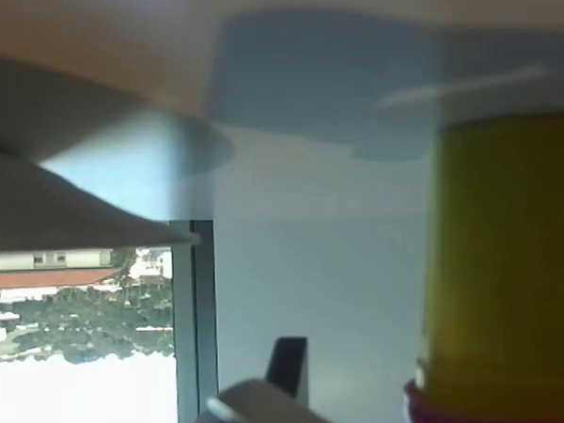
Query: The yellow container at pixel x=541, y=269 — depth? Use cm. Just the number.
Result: 11.5
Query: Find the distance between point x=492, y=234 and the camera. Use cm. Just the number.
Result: 12.0
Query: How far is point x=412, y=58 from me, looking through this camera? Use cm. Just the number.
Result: 8.6
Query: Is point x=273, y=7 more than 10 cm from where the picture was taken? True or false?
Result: False.
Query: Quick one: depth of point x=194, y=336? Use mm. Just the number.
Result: 1550
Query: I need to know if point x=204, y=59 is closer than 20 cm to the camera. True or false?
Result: True.
